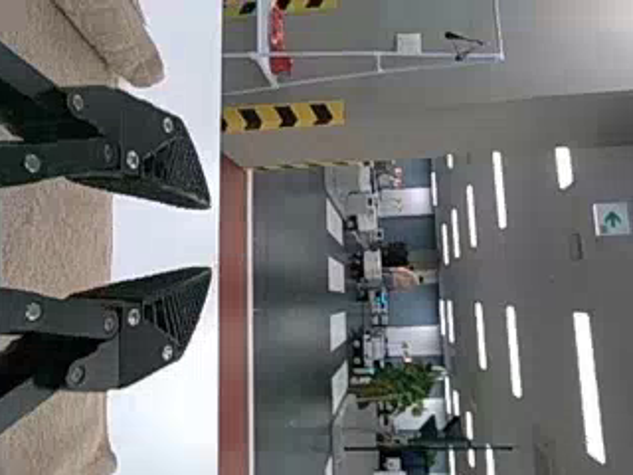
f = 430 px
1. I'm trying to figure out if the spot at pixel (341, 189) or the spot at pixel (315, 58) is closer to the camera. Which?
spot at pixel (315, 58)
2. I'm trying to figure out if the spot at pixel (408, 210) or the spot at pixel (270, 244) is closer to the camera. Which?
spot at pixel (270, 244)
3. I'm trying to figure out if the spot at pixel (366, 359) or the spot at pixel (279, 280) is closer to the camera. Which?
spot at pixel (279, 280)
4. camera to the spot at pixel (588, 187) distance pls
Measure in metres. Number only.
3.42
5. If you measured straight from the spot at pixel (341, 189) to the spot at pixel (366, 359) with a ruler, what would you get in metres? Number only.
3.81
6. What is the Euclidean distance between the spot at pixel (279, 280) and the spot at pixel (408, 210) in metres? Number only.
9.14
